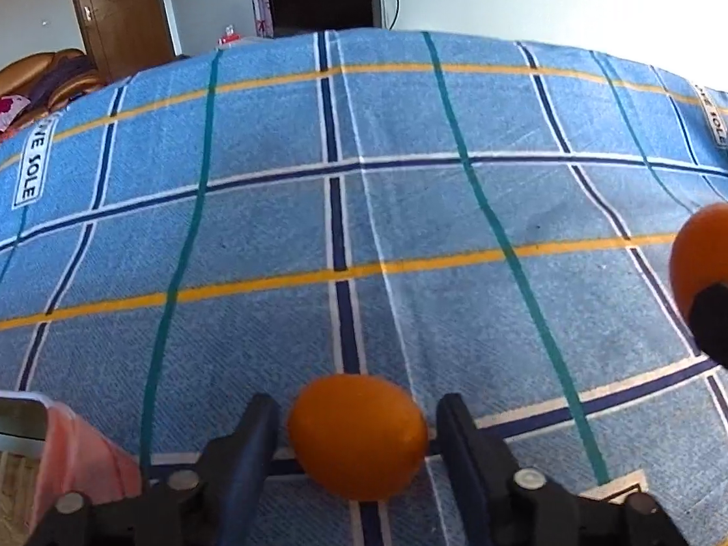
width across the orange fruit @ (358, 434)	37 mm
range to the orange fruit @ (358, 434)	93 mm
